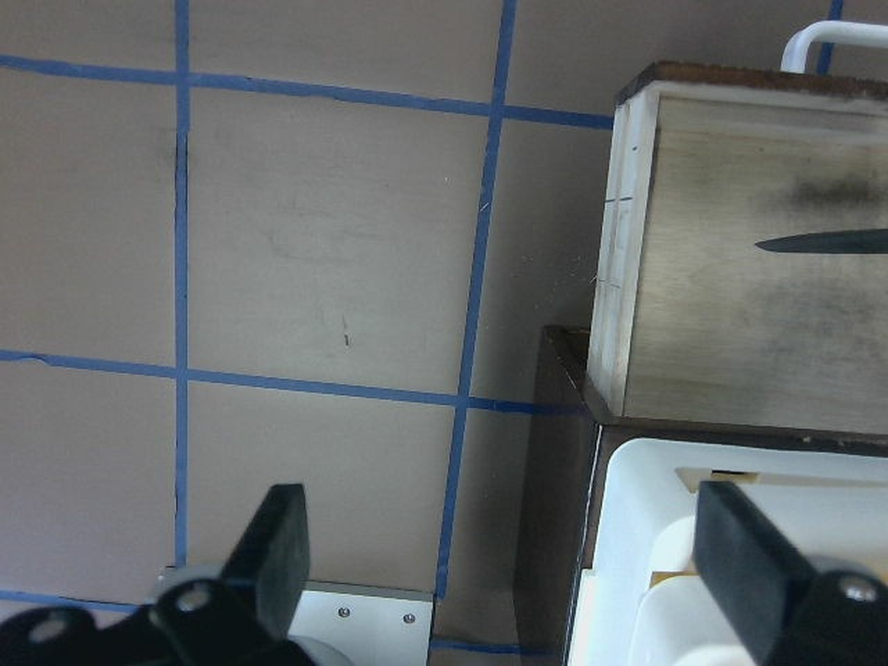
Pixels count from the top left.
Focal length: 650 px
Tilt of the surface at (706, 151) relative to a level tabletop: 9 deg
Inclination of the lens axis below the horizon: 76 deg
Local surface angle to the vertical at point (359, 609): 89 deg
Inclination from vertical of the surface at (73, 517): 90 deg
